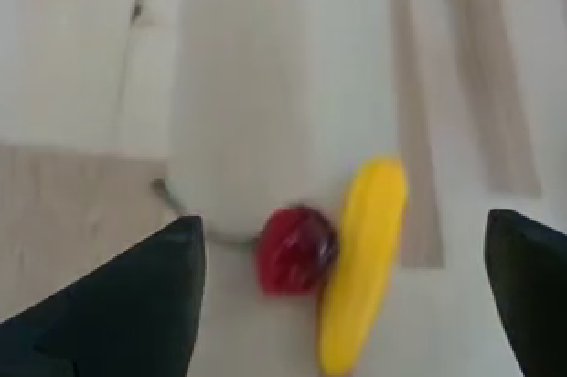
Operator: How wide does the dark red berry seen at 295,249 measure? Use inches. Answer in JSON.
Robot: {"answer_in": 0.8}
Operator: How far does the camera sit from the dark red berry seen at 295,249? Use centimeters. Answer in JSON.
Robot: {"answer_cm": 15.3}
